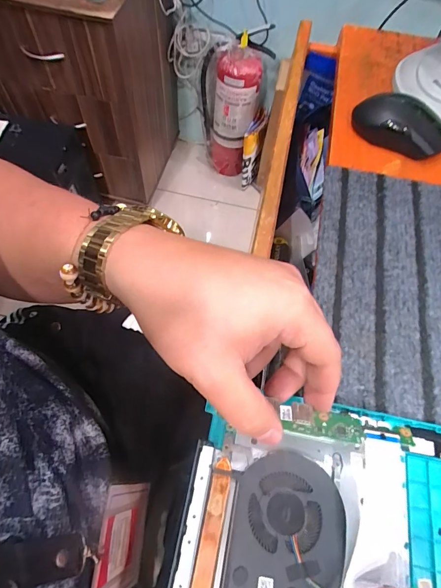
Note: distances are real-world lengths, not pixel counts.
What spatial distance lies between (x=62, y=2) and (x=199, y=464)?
1108 millimetres

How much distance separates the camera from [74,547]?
0.841ft

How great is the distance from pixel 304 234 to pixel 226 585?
0.371m

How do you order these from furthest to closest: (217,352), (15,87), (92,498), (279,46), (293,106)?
(279,46) > (15,87) > (293,106) > (92,498) > (217,352)

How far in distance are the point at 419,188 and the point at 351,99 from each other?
6.44 inches

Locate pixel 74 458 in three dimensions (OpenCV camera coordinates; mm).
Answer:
(-121, 135, 295)

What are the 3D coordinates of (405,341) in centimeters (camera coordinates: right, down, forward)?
(14.9, 3.8, 29.1)

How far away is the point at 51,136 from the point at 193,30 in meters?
0.657

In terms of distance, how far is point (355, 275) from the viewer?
0.316 metres

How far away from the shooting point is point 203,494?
8.89 inches

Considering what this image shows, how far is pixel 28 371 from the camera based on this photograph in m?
0.324

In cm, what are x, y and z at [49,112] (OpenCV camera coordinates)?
(-51.3, -54.5, 104.7)

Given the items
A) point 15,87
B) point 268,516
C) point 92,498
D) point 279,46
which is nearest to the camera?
point 268,516

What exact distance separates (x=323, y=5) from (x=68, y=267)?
3.853 ft

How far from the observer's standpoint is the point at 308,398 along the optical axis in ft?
0.755

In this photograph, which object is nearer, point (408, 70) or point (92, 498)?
point (92, 498)

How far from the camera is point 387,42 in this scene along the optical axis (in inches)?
19.95

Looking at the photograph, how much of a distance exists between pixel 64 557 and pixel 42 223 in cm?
22.8

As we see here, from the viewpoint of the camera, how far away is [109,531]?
303 mm

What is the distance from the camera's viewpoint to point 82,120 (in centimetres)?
104.2

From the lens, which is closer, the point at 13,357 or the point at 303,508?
the point at 303,508

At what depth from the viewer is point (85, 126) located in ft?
3.441
